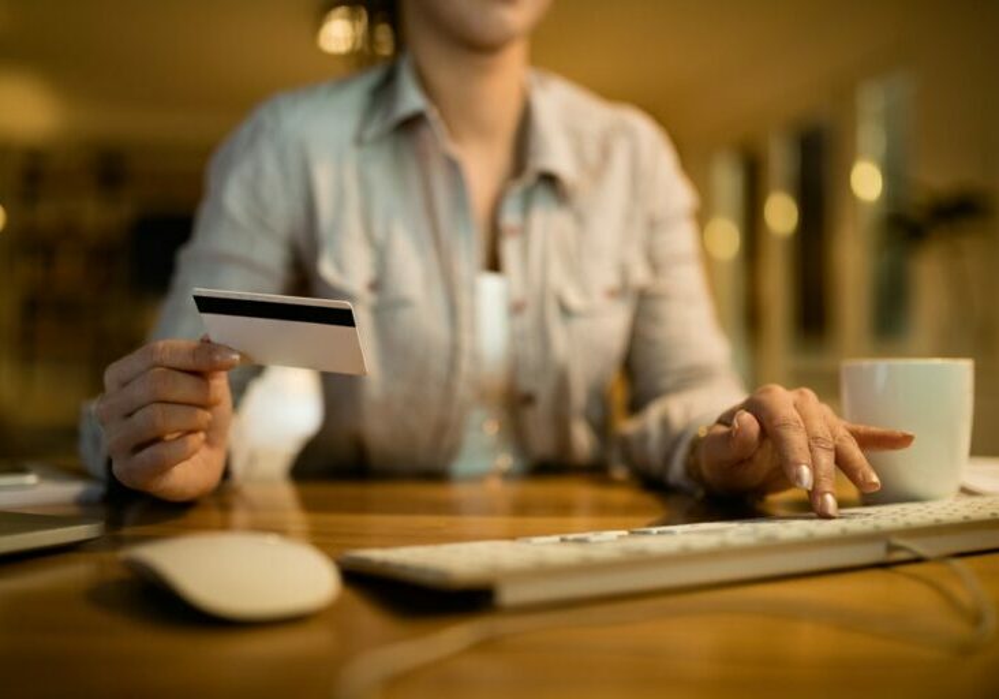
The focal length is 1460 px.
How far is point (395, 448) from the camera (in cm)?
118.3
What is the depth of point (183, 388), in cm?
83.6
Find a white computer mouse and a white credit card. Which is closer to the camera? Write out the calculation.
White computer mouse: pixel (239, 572), depth ≈ 62.5 cm
White credit card: pixel (284, 329), depth ≈ 76.4 cm
Depths: 62.5 < 76.4
Answer: white computer mouse
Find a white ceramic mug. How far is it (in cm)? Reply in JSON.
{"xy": [917, 414], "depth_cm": 85.3}
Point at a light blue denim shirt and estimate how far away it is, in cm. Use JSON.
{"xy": [419, 270], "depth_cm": 116.0}
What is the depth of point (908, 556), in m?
0.709
